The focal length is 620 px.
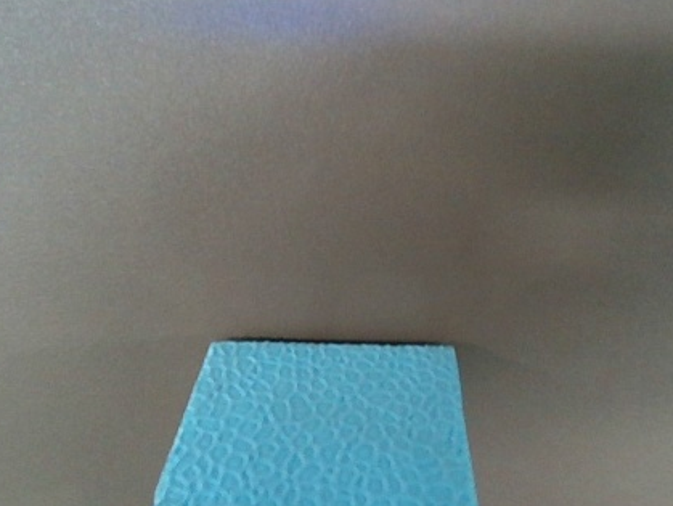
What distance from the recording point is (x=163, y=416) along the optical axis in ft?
0.536

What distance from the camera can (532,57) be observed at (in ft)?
0.402

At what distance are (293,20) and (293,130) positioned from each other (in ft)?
0.069

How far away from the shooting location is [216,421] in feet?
0.399

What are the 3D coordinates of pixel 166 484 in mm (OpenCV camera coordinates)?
(-30, 41, 109)

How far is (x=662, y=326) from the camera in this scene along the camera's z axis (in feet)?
0.472

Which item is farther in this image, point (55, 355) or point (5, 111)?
point (55, 355)

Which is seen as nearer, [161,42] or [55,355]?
[161,42]

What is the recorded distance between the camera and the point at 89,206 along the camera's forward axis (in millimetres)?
141

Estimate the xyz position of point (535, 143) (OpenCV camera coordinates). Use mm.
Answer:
(41, -23, 129)

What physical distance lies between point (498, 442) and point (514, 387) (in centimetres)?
1.8

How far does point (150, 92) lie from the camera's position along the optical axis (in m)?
0.131

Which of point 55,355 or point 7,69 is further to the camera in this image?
point 55,355

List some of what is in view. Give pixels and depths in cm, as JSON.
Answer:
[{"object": "light blue block", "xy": [315, 485], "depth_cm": 10.8}]

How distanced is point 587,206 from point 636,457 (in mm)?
75

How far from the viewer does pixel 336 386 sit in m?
0.130

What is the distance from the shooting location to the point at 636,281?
0.459 ft
